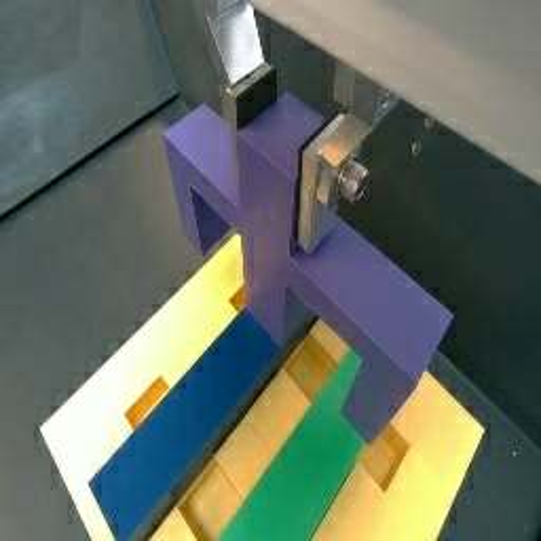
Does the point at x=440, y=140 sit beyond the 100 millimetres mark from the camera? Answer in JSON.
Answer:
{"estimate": true}
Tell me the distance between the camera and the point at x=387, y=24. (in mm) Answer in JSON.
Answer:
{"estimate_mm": 65}
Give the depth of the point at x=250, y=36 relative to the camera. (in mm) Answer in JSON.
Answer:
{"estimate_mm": 126}
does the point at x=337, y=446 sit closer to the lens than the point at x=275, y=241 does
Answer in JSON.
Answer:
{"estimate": false}
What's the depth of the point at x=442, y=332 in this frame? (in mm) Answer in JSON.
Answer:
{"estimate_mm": 129}
